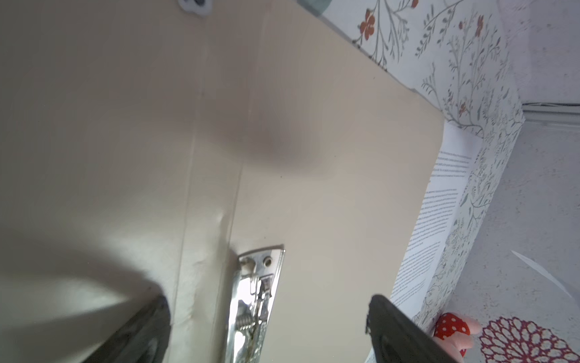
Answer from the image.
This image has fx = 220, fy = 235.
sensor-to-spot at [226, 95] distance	8.6 centimetres.
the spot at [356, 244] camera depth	18.7 centimetres.
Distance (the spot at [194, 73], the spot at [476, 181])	50.5 centimetres.
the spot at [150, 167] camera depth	7.5 centimetres.
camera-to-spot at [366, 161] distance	16.3 centimetres.
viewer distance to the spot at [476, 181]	42.7 centimetres.
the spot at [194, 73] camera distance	7.6 centimetres.
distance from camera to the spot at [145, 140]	7.2 centimetres.
